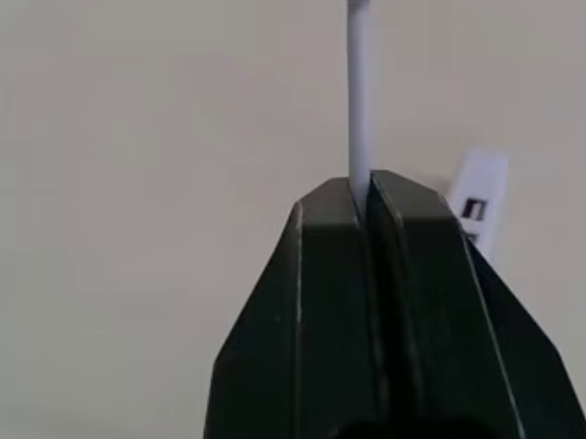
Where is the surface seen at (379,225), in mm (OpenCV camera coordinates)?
(10, 1, 79)

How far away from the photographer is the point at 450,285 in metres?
0.068

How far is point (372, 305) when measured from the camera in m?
0.071

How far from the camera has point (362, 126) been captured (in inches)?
3.75

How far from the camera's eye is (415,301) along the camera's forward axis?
6.6 cm

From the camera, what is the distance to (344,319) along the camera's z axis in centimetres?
6.5

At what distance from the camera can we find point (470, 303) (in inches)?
2.62

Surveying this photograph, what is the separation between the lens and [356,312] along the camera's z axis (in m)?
0.066

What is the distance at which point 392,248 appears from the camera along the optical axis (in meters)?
0.073

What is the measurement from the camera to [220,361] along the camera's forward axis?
2.57 inches
